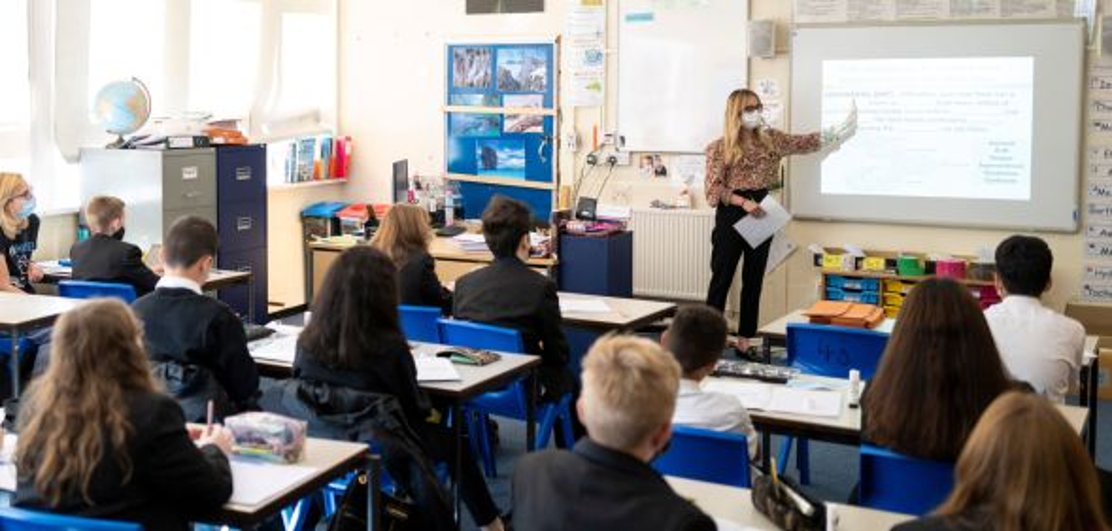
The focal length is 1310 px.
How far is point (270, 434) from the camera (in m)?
3.391
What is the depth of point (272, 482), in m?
3.244
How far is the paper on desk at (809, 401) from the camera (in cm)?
419.1
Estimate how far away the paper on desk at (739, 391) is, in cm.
434.4
